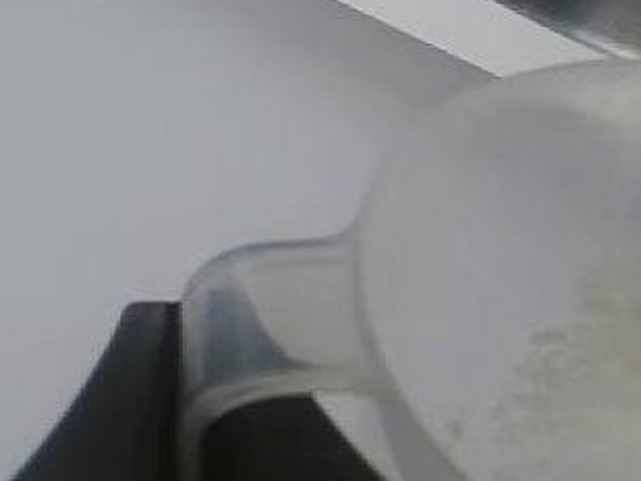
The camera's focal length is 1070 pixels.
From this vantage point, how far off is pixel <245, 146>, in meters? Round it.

The camera is 0.57 meters from pixel <245, 146>.

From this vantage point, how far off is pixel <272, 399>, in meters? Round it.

The camera is 0.10 meters from pixel <272, 399>.

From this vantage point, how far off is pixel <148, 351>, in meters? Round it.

The camera is 0.10 meters from pixel <148, 351>.

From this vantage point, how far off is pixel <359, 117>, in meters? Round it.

The camera is 0.57 meters from pixel <359, 117>.

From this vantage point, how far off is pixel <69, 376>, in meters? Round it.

The camera is 0.53 meters from pixel <69, 376>.

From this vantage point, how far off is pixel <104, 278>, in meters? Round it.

The camera is 0.55 meters from pixel <104, 278>.

